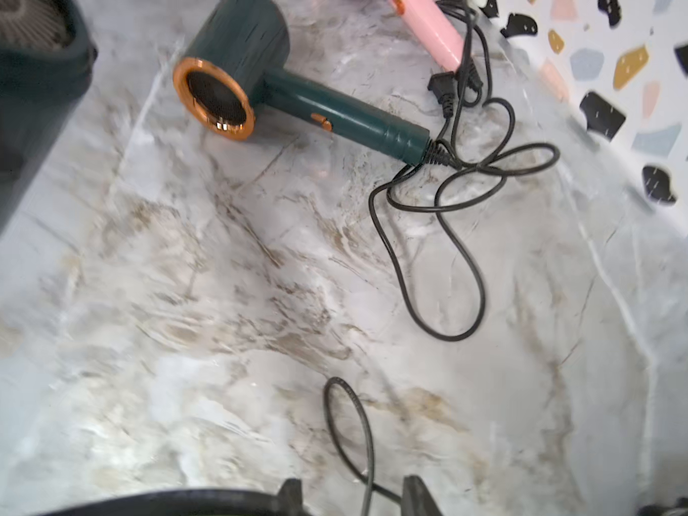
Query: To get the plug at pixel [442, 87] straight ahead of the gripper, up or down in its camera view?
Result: Up.
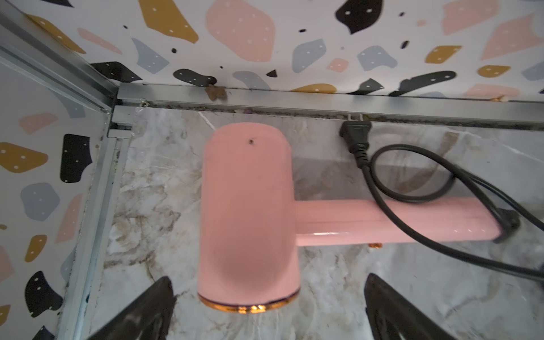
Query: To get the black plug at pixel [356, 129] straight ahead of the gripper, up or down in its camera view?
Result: Up.
